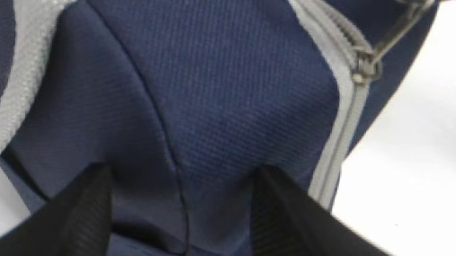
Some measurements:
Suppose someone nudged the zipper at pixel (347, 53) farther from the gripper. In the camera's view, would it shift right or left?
right
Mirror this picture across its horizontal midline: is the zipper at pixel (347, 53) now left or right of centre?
right
